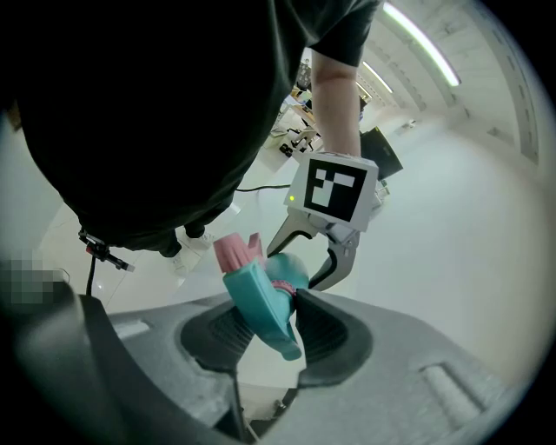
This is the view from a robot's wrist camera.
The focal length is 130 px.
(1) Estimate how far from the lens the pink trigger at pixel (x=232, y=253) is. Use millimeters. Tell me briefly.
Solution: Around 63 millimetres.
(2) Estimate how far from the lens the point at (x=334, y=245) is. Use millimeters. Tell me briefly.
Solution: Around 163 millimetres.
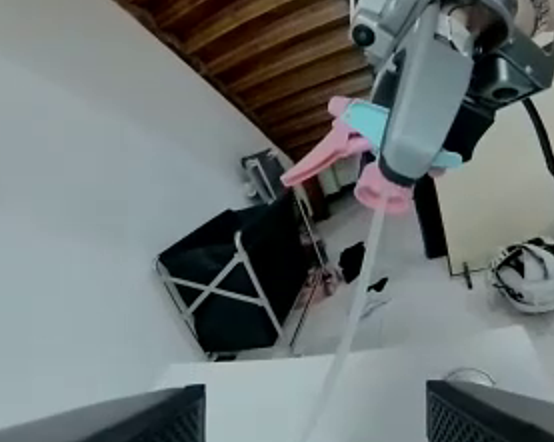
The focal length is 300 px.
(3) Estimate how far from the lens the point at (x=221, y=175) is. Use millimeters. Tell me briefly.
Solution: Around 2112 millimetres.
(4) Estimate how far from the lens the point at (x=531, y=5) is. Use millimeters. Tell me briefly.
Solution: Around 147 millimetres.
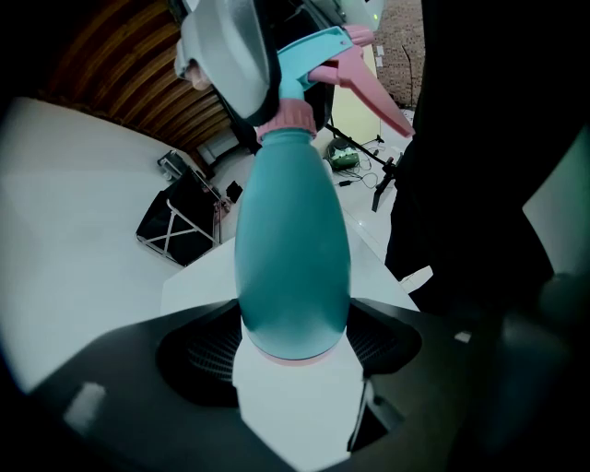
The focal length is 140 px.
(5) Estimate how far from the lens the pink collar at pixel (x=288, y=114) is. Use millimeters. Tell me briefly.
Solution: Around 60 millimetres.
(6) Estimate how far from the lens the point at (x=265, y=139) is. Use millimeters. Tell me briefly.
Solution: Around 68 millimetres.
